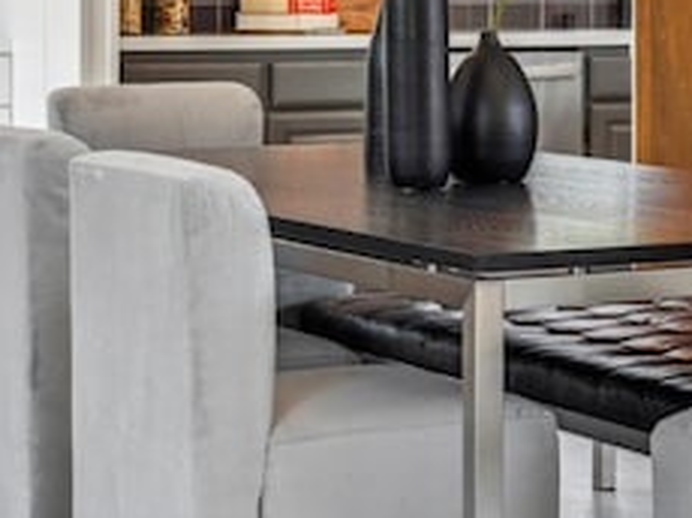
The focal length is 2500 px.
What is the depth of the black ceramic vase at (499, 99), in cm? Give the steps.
Endpoints: (491, 31), (496, 185)
Physical size: about 26.2 cm
Apparent size = sqrt((496 - 491)^2 + (185 - 31)^2) = 154 px
Distance from the camera = focal length * physical size / apparent size = 2500 * 26.2 / 154 = 425.3 cm
